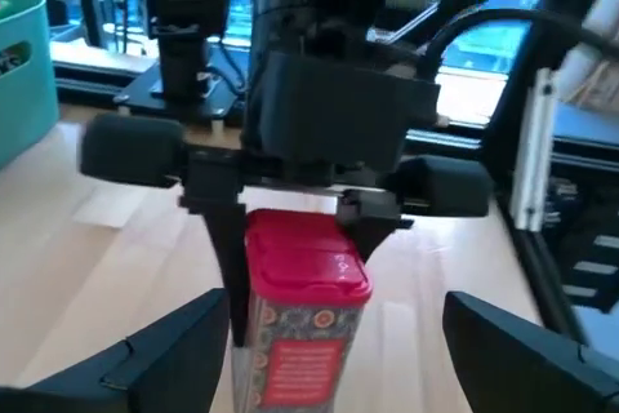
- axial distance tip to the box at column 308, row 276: 4 cm
